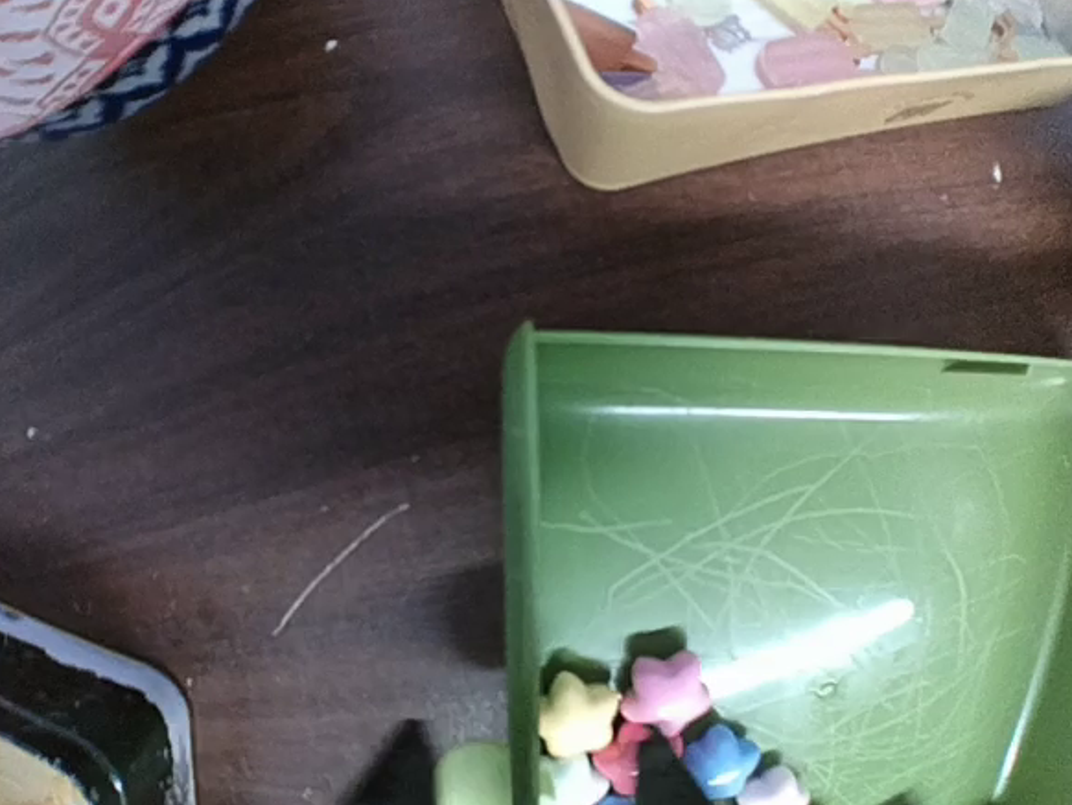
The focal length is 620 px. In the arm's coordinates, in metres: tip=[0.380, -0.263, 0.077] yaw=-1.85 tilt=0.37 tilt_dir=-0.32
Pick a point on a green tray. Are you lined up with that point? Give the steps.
Green tray: at (861, 529)
Where the gripper would land: (528, 626)
Error right in the image ≈ 0.090 m
Error up in the image ≈ 0.023 m
Image right, in the arm's axes = (cos(yaw), sin(yaw)) = (cos(-1.85), sin(-1.85)) = (-0.276, -0.961)
Image up, in the arm's axes = (-sin(yaw), cos(yaw)) = (0.961, -0.276)
Move = error right × image right + error up × image up = 0.090 × (-0.276, -0.961) + 0.023 × (0.961, -0.276) = (-0.003, -0.093) m
New position = tip + move = (0.380, -0.263) + (-0.003, -0.093) = (0.377, -0.356) m
Length of the move = √((-0.003)² + (-0.093)²) = 0.093 m
Lined up (within 0.02 m)? 0.093 ≥ 0.02, so no
